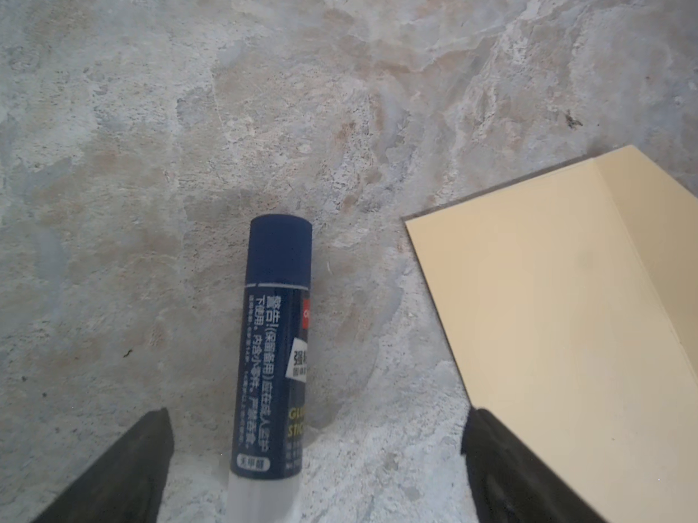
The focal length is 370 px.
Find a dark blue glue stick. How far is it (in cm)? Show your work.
Pixel: (274, 352)
Endpoints: (238, 369), (306, 374)
Span in the image = √((306 − 238)² + (374 − 369)²) = 68 px
Actual span ≈ 2.4 cm
Distance from the camera = focal length × actual span ÷ span in the image = 370 × 2.4 ÷ 68 = 13.1 cm
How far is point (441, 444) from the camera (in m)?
0.153
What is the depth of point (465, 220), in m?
0.180
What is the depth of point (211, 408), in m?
0.144
